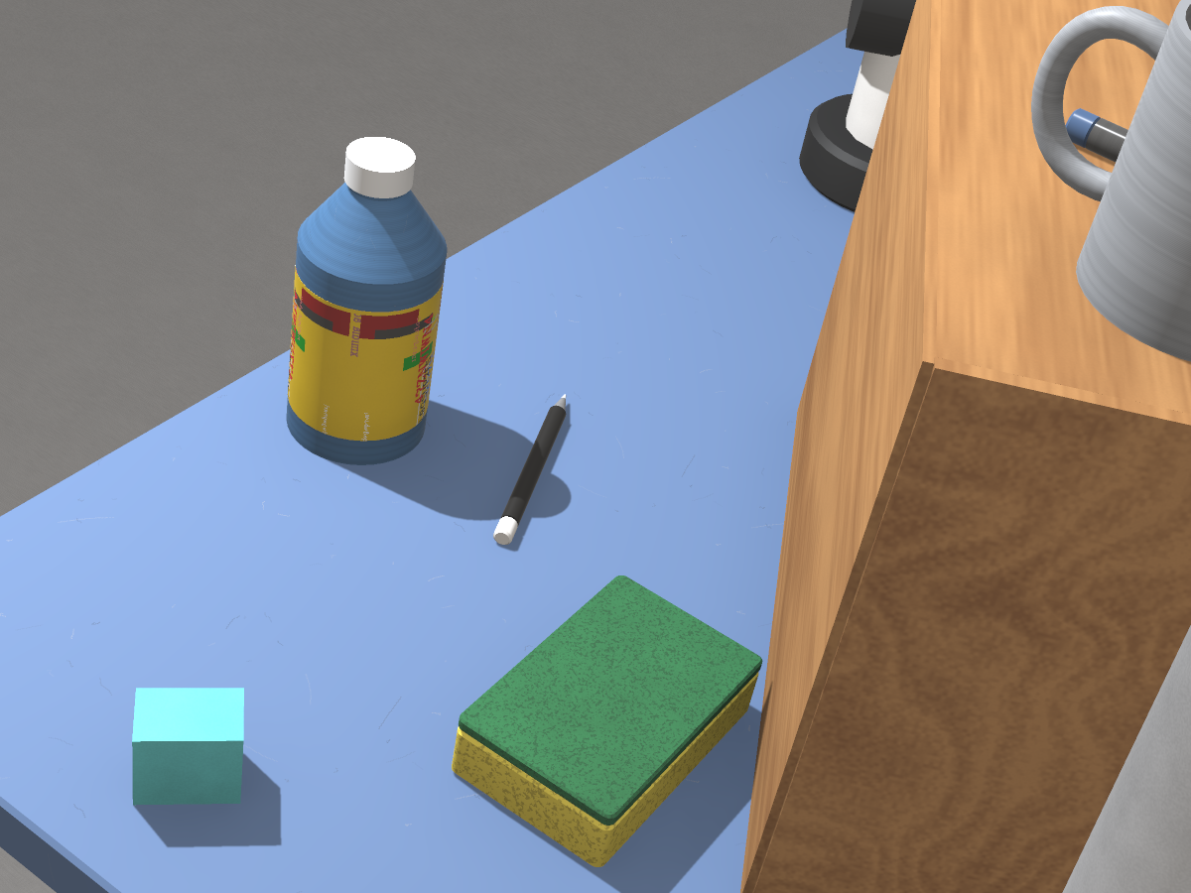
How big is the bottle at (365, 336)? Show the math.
Actual size ≈ 15.6 cm
Edge pixels: (356, 465), (379, 137)
Size in the image = √((379 - 356)² + (465 - 137)²) = 329 px
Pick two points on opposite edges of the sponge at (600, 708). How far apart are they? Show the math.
Actual size ≈ 7.9 cm
Edge pixels: (535, 647), (680, 782)
Size in the image = √((680 - 535)² + (782 - 647)²) = 198 px
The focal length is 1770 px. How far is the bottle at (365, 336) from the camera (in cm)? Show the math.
Depth = focal length · actual size / size in the image = 1770 · 15.6 / 329 = 83.9 cm
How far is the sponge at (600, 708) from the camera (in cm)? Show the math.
Depth = focal length · actual size / size in the image = 1770 · 7.9 / 198 = 70.6 cm
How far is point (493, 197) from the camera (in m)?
2.668
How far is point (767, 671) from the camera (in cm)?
76.5
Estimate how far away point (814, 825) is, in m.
0.634
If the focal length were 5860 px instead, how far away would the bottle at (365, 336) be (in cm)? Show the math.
Depth = focal length · actual size / size in the image = 5860 · 15.6 / 329 = 277.9 cm
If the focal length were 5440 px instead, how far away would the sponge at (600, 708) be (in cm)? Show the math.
Depth = focal length · actual size / size in the image = 5440 · 7.9 / 198 = 217.1 cm
